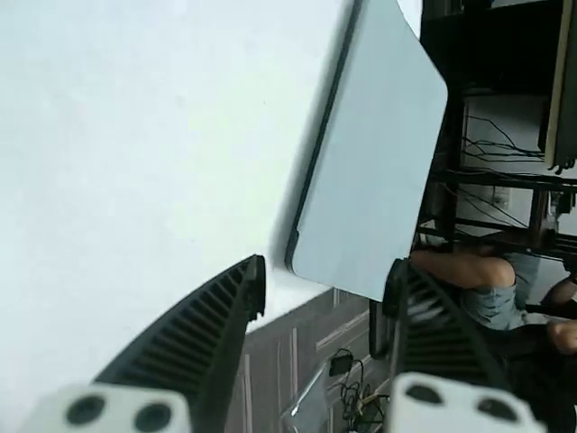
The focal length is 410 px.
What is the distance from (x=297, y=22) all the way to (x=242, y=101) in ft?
0.255

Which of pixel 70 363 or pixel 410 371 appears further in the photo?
pixel 70 363

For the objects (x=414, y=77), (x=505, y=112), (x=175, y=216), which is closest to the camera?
(x=175, y=216)

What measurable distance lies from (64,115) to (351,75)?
232mm

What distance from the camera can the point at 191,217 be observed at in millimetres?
256

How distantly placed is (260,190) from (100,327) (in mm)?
136

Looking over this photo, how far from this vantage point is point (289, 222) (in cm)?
32.8

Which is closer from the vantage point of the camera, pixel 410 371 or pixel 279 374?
pixel 410 371

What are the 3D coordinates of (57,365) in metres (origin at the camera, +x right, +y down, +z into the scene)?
(-0.114, 0.078, 0.207)

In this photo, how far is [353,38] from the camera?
13.68 inches

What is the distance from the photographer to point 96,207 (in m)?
0.211

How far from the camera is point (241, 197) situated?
0.285m

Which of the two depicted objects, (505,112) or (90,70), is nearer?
(90,70)

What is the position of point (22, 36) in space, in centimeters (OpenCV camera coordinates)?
(-11.1, -7.4, 17.4)

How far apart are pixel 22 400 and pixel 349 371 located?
1.552 metres

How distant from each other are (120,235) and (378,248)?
267 millimetres

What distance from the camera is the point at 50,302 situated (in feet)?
0.659

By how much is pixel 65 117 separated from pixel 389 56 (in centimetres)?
29.9

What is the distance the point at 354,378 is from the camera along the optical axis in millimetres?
1642

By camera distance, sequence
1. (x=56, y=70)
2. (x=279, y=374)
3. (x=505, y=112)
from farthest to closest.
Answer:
(x=505, y=112), (x=279, y=374), (x=56, y=70)

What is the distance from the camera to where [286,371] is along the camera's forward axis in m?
1.306

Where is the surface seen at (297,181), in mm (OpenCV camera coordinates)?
(11, -23, 327)

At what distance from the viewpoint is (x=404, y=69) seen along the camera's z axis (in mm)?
411
